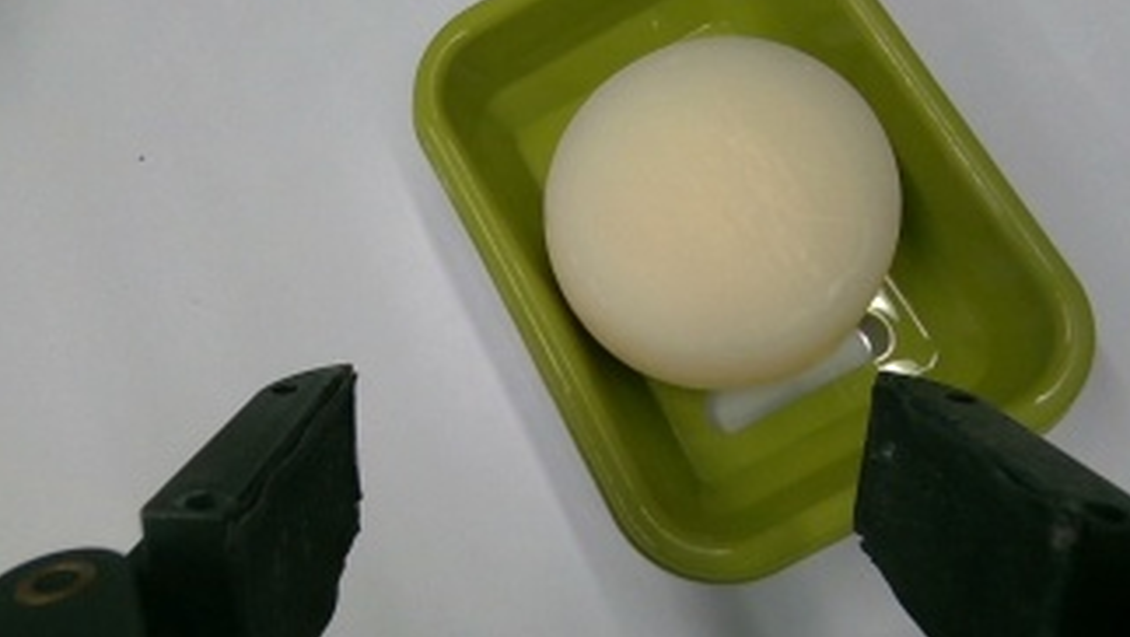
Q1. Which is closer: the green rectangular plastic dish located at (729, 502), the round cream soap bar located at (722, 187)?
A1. the round cream soap bar

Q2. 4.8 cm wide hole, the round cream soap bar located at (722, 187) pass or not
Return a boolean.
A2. false

